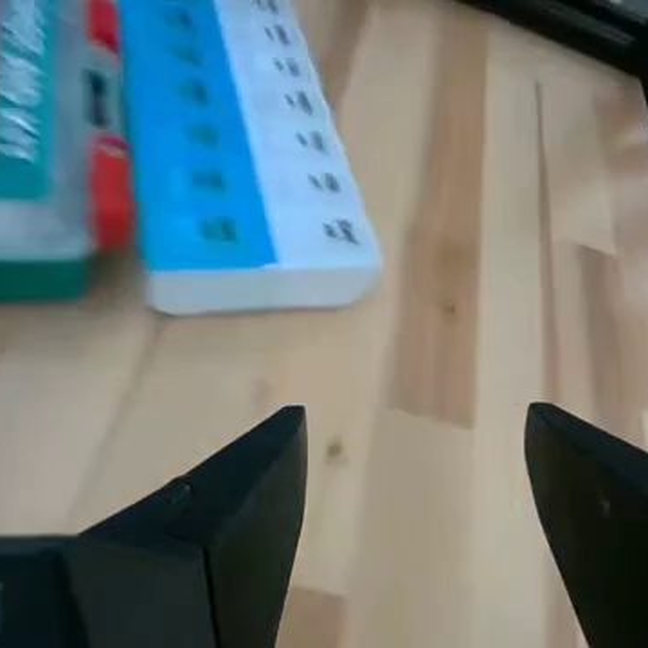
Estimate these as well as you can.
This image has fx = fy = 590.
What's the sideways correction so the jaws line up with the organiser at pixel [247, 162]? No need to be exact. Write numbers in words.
sixty-one millimetres to the left
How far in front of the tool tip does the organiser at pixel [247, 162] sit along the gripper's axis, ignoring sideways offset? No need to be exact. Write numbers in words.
one hundred fifty-five millimetres
